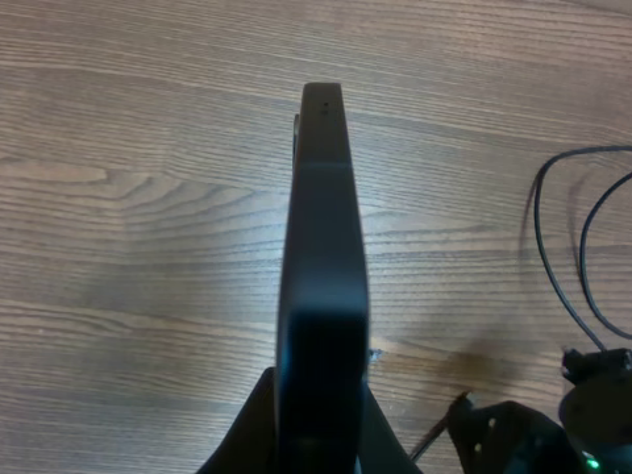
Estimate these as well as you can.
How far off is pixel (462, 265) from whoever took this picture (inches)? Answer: About 16.9 in.
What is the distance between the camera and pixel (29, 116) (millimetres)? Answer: Maybe 362 mm.
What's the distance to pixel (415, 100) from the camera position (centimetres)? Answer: Somewhere near 43.4 cm.
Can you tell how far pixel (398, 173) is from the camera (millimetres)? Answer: About 424 mm from the camera.
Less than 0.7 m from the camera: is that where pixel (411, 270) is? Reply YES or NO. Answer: YES
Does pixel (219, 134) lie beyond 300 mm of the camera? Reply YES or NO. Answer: YES
